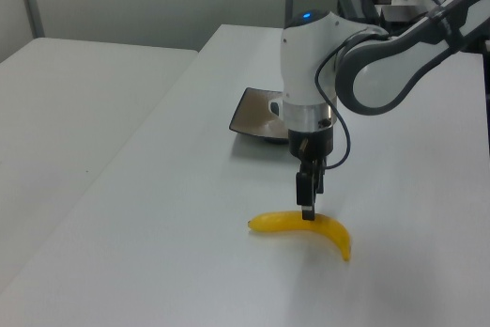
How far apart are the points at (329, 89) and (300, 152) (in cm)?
11.7
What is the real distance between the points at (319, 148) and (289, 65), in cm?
15.4
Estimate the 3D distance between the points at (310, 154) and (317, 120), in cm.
6.5
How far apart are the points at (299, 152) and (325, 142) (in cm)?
4.5
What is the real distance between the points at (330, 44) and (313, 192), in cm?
25.2
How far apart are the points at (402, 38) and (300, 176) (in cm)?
27.3
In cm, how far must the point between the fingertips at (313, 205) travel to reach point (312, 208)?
5.6
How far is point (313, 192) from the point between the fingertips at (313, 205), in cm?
7.5
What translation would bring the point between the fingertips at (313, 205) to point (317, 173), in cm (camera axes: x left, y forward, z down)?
0.8, -6.5, -5.8
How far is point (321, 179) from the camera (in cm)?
106.8
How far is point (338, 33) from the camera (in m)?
0.870
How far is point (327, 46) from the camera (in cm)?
86.9
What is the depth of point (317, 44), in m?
0.861
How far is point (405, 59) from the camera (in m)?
0.779
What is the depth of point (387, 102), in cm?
80.4
